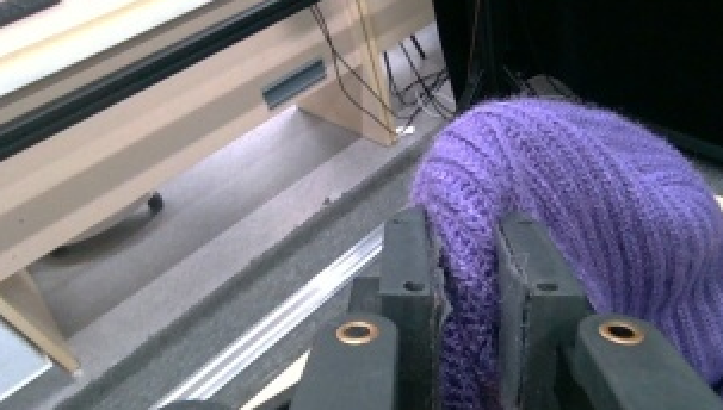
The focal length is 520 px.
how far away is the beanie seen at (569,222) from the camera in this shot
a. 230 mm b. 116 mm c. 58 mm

b.

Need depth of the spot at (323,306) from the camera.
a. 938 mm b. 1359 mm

b.

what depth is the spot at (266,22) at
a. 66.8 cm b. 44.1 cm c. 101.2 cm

c.

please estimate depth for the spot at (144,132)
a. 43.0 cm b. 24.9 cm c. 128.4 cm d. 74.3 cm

c.

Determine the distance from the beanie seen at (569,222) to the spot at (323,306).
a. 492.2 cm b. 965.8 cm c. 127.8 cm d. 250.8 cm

c.

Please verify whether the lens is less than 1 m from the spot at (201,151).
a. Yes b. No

b.

